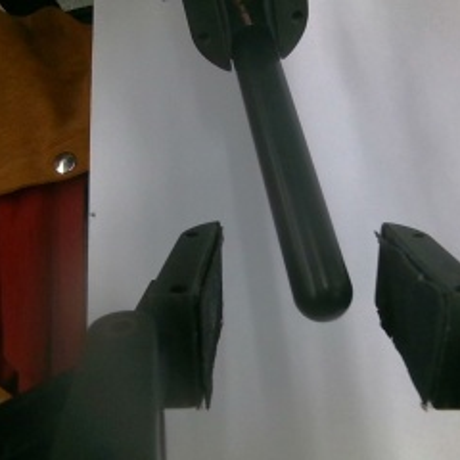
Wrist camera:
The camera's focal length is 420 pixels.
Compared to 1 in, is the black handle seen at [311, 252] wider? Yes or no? no
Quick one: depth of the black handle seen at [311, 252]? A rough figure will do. 8 cm or so.
